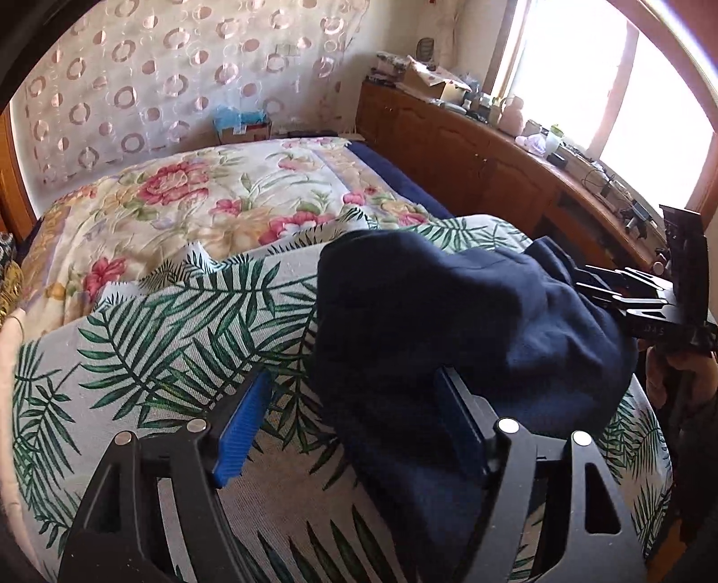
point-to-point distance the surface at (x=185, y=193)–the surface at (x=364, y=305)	810 millimeters.
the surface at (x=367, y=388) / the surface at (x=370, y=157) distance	1101 millimeters.
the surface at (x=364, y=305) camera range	123 millimeters.
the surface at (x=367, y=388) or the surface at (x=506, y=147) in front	The surface at (x=367, y=388).
